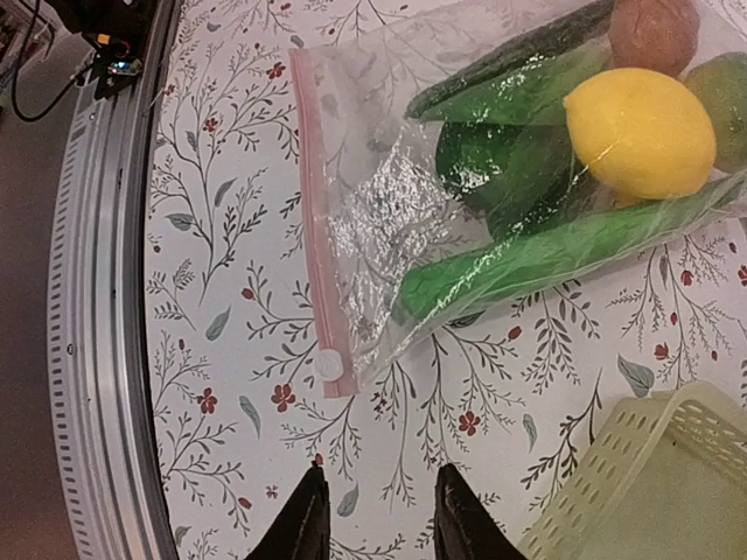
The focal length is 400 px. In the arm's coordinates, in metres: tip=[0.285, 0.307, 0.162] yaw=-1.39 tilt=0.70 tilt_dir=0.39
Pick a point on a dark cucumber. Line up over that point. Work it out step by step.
Dark cucumber: at (514, 53)
Spot straight below the gripper: (421, 417)
Gap right in the picture ≈ 0.076 m
Gap up in the picture ≈ 0.216 m
Picture right, in the arm's axes = (cos(yaw), sin(yaw)) = (cos(-1.39), sin(-1.39)) = (0.180, -0.984)
Picture up, in the arm's axes = (-sin(yaw), cos(yaw)) = (0.984, 0.180)
Move = gap right × picture right + gap up × picture up = 0.076 × (0.180, -0.984) + 0.216 × (0.984, 0.180) = (0.226, -0.036) m
Target = tip + move = (0.285, 0.307) + (0.226, -0.036) = (0.511, 0.271) m
Length of the move = √(0.226² + (-0.036)²) = 0.229 m
Lined up already (within 0.02 m)? 0.229 ≥ 0.02, so no
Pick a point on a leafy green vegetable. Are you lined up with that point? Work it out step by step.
Leafy green vegetable: at (525, 263)
Spot straight below the gripper: (421, 417)
Gap right in the picture ≈ 0.059 m
Gap up in the picture ≈ 0.079 m
Picture right, in the arm's axes = (cos(yaw), sin(yaw)) = (cos(-1.39), sin(-1.39)) = (0.180, -0.984)
Picture up, in the arm's axes = (-sin(yaw), cos(yaw)) = (0.984, 0.180)
Move = gap right × picture right + gap up × picture up = 0.059 × (0.180, -0.984) + 0.079 × (0.984, 0.180) = (0.088, -0.044) m
Target = tip + move = (0.285, 0.307) + (0.088, -0.044) = (0.373, 0.263) m
Length of the move = √(0.088² + (-0.044)²) = 0.098 m
Lined up (within 0.02 m)? 0.098 ≥ 0.02, so no
